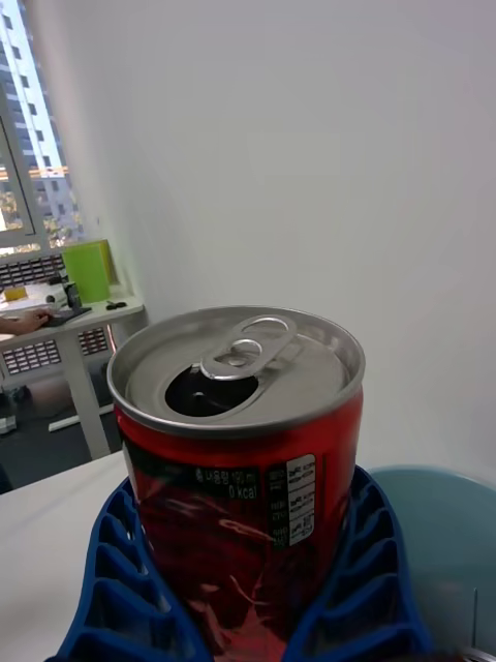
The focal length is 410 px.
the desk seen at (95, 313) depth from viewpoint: 149.1 centimetres
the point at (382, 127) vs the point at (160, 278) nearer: the point at (382, 127)
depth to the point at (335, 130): 34.6 centimetres
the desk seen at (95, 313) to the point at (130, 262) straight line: 23.0 centimetres
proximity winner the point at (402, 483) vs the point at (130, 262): the point at (402, 483)
